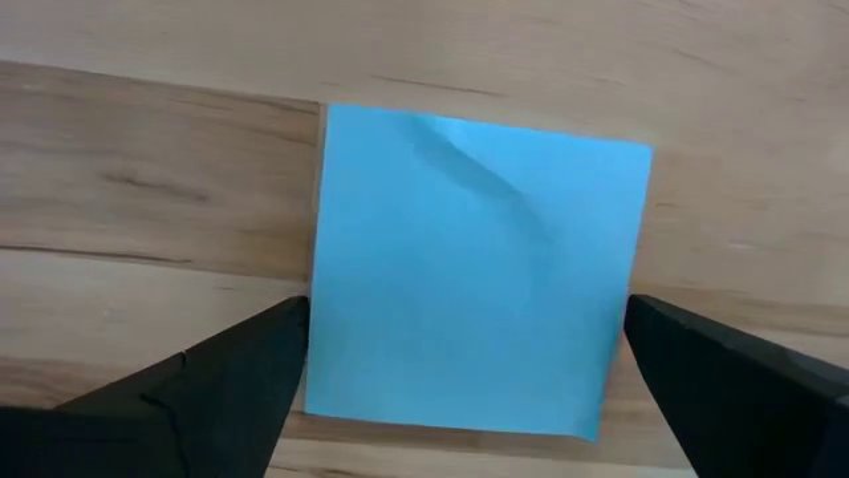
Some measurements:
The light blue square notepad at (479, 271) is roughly 7.7 centimetres across.
